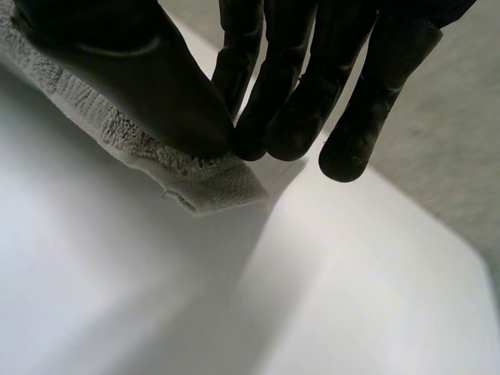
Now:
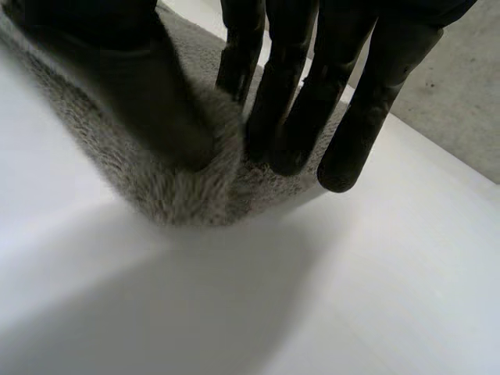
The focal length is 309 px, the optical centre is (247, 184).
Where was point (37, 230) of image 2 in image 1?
out of view
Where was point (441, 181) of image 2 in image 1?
[308, 169]
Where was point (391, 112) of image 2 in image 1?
hidden
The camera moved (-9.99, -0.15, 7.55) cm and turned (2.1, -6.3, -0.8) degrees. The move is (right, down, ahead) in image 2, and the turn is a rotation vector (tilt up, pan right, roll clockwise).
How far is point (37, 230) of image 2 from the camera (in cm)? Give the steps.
Same point in image 1: out of view, so can't triangulate
Estimated depth ≈ 12.7 cm
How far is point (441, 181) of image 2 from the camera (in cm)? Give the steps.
Same point in image 1: (308, 169)
Lens distortion: small
With the camera's turn undone = (308, 169) rotated by (-2.1, 6.3, 0.8) degrees = (344, 181)
Parallax in x = 344 - 441 = -97 px
Pixels from centre = 344 - 247 = 97 px
Depth = (focal length · move right - pixels from centre · move ahead) / parallax = (309 · (-9.99) - 97 · 7.55) / (-97) = (-3086.91 - 732.35) / (-97) = -3819.26 / (-97) = 39.4 cm
